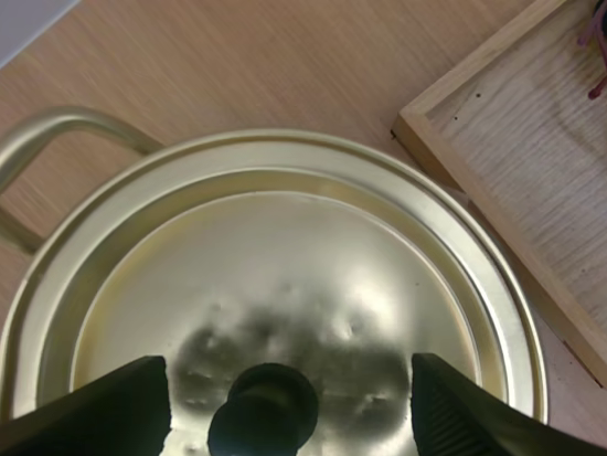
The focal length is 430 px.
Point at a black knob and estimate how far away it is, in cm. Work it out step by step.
Location: (264, 422)
Endpoints: (226, 399), (299, 447)
Size in the image = sqrt((299 - 226)^2 + (447 - 399)^2) = 87 px
True size ≈ 2.3 cm
Distance = focal length * true size / size in the image = 430 * 2.3 / 87 = 11.4 cm
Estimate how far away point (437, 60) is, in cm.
20.6
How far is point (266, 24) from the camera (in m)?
0.208
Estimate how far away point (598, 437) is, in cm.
20.4
